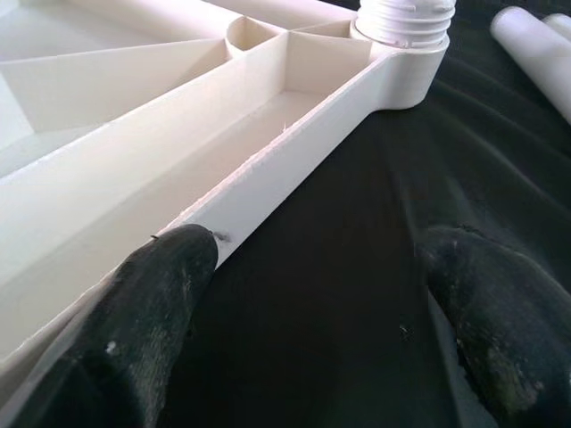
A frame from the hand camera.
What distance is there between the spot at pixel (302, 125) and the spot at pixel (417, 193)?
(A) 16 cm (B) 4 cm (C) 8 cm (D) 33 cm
(C)
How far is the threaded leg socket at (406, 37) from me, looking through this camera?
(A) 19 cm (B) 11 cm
(A)
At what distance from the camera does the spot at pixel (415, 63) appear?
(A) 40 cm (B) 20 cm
(B)
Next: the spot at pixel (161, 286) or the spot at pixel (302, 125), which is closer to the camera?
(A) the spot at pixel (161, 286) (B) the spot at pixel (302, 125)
(A)
